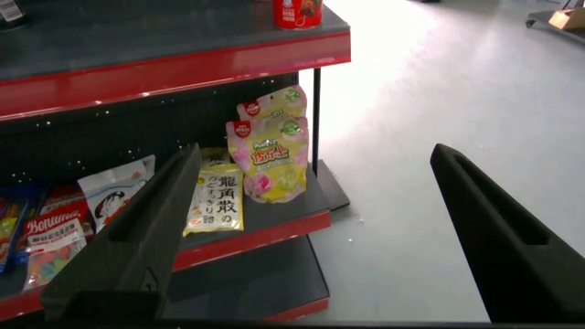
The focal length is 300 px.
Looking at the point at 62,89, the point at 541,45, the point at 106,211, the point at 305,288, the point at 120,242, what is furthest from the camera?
the point at 541,45

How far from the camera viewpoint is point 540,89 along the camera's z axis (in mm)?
2001

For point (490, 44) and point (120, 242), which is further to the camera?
point (490, 44)

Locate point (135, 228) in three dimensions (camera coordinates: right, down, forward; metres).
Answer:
(-0.044, 0.019, 0.084)

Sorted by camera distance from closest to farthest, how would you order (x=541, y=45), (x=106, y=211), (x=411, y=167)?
1. (x=106, y=211)
2. (x=411, y=167)
3. (x=541, y=45)

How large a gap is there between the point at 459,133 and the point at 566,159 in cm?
53.5

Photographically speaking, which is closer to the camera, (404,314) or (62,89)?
(62,89)

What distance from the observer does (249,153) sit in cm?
67.2

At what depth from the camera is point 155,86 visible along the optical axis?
36.5cm

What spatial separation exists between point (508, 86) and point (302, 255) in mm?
1890

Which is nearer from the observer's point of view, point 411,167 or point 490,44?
point 411,167

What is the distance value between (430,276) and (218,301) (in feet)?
2.651

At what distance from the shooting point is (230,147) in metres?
0.659

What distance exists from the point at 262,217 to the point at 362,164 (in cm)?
91.9

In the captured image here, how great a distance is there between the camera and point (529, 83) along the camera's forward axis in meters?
2.037

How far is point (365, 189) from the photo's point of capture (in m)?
1.451

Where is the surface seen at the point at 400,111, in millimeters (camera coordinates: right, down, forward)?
(676, -315, 1847)

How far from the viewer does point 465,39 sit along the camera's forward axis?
2.422 m

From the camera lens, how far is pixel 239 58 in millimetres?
383

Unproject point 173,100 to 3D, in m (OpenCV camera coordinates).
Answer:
(-0.297, -0.157, 0.750)

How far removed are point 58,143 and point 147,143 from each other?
0.645ft

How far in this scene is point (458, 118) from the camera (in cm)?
181.3

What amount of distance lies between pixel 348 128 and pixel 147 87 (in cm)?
147.9
